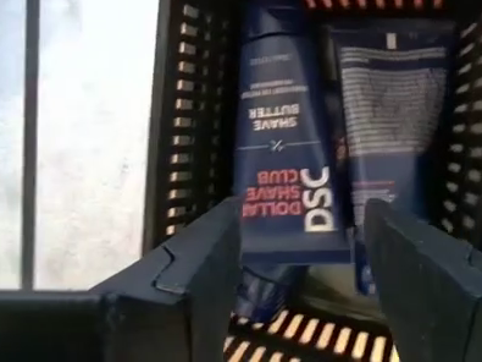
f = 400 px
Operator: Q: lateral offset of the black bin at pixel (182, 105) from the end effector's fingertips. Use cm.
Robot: Roughly 4.2 centimeters to the left.
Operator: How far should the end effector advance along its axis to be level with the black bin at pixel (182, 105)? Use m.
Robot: Something like 0.048 meters.
